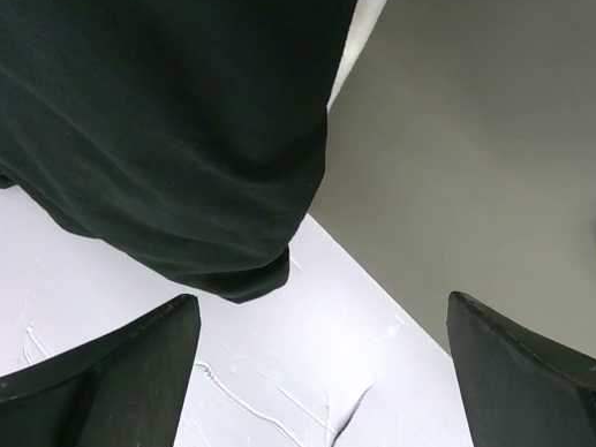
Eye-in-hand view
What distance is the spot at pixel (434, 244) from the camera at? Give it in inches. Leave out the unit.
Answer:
9.4
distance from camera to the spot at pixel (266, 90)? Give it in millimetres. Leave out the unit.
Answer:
119
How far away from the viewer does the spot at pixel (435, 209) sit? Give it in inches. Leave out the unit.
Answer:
8.6
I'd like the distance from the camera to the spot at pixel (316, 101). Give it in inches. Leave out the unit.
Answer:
5.3
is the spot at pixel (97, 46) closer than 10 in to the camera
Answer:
yep
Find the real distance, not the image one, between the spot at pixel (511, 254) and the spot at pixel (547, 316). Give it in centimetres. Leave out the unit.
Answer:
4.6
